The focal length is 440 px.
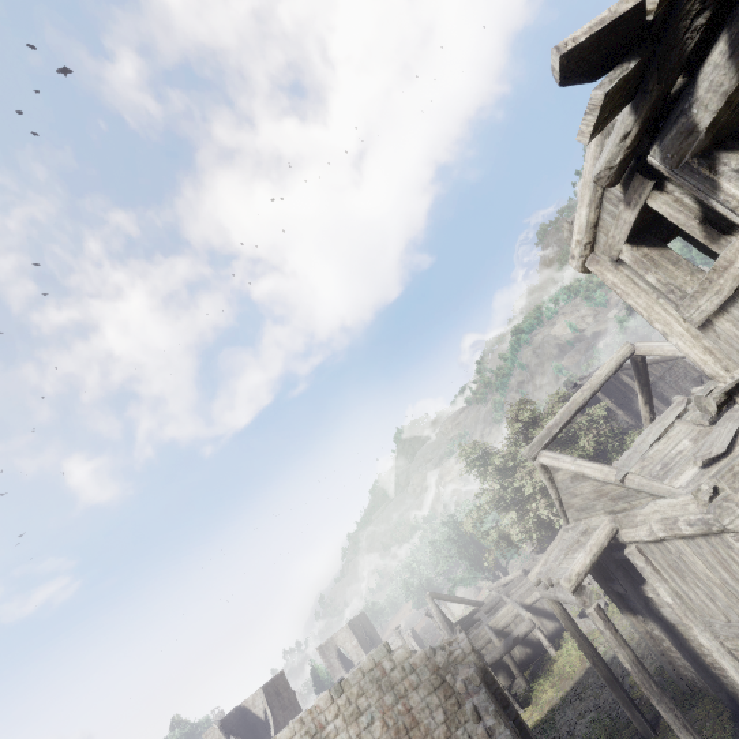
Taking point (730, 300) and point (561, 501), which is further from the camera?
point (561, 501)

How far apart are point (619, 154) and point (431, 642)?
79.2 m

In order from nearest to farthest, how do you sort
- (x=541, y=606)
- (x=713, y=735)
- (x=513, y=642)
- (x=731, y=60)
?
(x=731, y=60)
(x=713, y=735)
(x=513, y=642)
(x=541, y=606)

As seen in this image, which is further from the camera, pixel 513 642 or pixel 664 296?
pixel 513 642

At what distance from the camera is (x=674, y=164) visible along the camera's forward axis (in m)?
4.41

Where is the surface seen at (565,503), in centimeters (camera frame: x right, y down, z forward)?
(668, 458, 1518)

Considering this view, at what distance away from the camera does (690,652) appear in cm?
1297

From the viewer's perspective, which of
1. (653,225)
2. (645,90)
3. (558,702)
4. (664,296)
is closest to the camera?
(645,90)

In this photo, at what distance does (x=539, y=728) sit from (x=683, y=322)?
2303 cm

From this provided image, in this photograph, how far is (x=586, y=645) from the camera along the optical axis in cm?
1550

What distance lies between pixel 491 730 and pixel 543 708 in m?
12.0

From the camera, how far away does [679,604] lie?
38.4 feet

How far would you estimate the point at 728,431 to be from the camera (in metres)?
9.54

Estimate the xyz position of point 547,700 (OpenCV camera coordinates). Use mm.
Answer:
(8653, 16091, 21742)

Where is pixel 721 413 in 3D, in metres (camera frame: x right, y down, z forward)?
(8.08, 1.00, 10.26)

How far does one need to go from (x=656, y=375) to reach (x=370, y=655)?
3003cm

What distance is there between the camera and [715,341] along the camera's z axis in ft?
18.3

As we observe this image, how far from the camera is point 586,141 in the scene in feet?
13.0

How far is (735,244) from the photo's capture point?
462 cm

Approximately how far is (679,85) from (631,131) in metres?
0.74

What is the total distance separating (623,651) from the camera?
1157 cm

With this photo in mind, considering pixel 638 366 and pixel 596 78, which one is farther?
pixel 638 366

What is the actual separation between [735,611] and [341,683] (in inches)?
483
